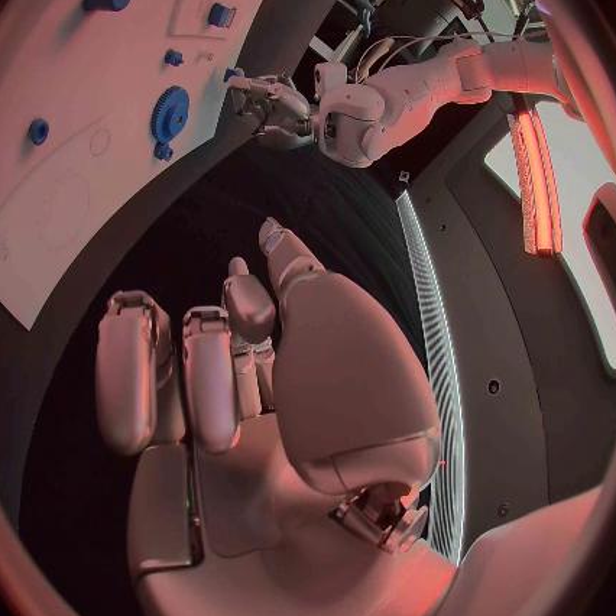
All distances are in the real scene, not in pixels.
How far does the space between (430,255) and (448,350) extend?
93.5cm

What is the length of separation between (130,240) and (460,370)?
174.1 centimetres

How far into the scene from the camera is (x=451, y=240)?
1.652 metres

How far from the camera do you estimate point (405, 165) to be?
248.5cm

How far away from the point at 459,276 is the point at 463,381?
0.762 metres

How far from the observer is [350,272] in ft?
3.180

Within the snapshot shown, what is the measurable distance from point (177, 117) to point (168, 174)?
0.378ft

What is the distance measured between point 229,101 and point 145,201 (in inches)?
8.86

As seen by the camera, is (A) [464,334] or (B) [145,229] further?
(A) [464,334]

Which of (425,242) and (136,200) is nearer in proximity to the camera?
(136,200)

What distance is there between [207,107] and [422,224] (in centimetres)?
253.7

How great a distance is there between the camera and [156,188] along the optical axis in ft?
0.751

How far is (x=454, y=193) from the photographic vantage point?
178.0 cm

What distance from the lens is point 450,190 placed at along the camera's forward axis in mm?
1854

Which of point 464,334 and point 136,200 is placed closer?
point 136,200

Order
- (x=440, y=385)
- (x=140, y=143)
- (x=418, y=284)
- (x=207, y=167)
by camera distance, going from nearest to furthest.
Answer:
1. (x=140, y=143)
2. (x=207, y=167)
3. (x=440, y=385)
4. (x=418, y=284)

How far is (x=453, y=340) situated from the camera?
1.299m

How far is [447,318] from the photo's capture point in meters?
1.420

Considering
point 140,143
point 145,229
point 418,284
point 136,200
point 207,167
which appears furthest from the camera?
point 418,284

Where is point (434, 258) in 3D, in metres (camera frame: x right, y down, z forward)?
(1.331, -0.402, 1.784)

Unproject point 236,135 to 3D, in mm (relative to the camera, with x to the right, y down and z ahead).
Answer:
(-186, -371, 418)

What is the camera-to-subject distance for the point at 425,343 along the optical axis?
1431 millimetres

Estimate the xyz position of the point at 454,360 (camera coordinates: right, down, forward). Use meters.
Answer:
(1.111, 0.326, 1.229)
